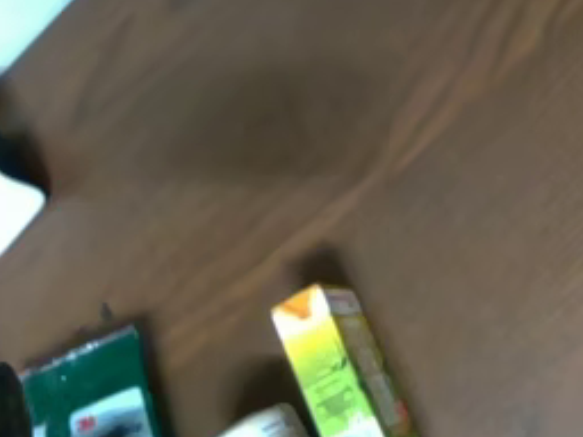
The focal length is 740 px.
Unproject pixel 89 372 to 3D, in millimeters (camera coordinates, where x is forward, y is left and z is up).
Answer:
(583, 146, -112)

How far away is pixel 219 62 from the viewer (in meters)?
0.610

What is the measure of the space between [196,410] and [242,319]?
75 millimetres

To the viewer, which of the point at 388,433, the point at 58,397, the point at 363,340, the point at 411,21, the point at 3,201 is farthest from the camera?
the point at 3,201

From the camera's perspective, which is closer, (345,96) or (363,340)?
(363,340)

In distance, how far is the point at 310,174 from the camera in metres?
0.554

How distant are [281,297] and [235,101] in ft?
0.530

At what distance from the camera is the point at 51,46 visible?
0.708 metres

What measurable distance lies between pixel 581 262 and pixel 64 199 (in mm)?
438

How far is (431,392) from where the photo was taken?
19.26 inches

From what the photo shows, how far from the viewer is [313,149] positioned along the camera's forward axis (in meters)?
0.556

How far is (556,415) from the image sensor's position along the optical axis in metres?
0.449

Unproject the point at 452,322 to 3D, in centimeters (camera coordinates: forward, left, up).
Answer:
(48.8, -10.7, -6.8)

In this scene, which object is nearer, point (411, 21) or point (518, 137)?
point (518, 137)

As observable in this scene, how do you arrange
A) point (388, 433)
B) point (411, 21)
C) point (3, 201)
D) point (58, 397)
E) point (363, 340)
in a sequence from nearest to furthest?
point (388, 433) → point (363, 340) → point (411, 21) → point (58, 397) → point (3, 201)

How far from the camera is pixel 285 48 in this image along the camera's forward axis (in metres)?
0.580

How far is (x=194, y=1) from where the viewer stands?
2.075ft

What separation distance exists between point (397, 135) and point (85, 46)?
32.4cm

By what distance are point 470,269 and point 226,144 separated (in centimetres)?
22.2

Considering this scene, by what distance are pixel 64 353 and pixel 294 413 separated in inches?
9.16

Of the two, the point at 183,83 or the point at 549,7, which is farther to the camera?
the point at 183,83

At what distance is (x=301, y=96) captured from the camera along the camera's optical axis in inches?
22.32

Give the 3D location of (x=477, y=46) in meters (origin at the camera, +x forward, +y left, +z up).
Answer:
(0.502, -0.131, 0.121)
